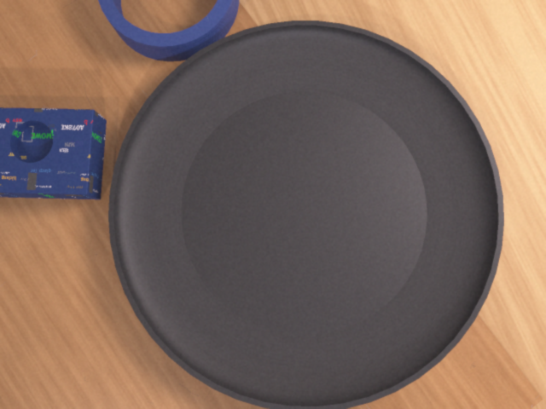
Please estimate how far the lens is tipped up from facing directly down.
8°
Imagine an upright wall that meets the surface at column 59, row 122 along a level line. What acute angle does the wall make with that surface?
90°
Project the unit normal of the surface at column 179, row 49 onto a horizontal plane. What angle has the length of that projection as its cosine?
0°
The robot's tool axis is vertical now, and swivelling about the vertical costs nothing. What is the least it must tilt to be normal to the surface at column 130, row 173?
32°
